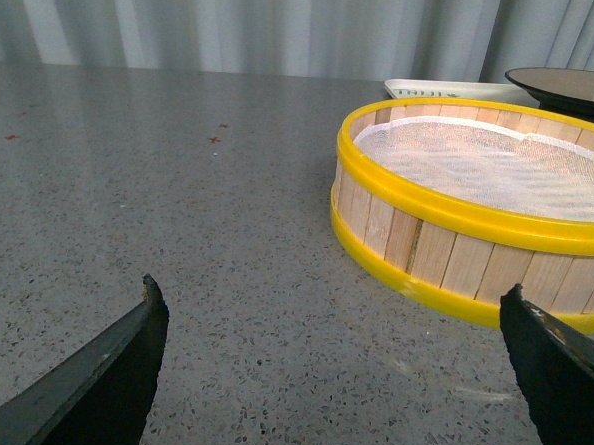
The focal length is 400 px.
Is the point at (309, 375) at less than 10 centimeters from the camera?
nope
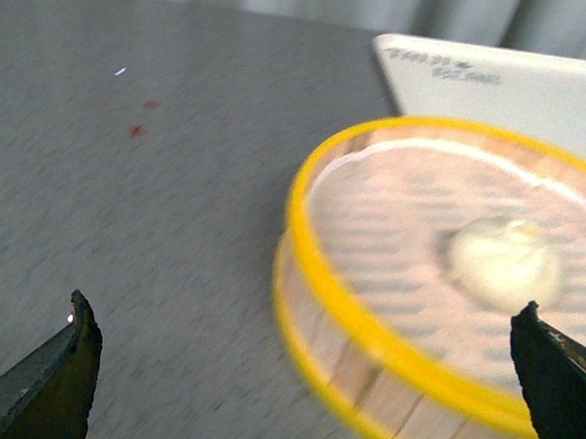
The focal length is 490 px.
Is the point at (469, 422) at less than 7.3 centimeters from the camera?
nope
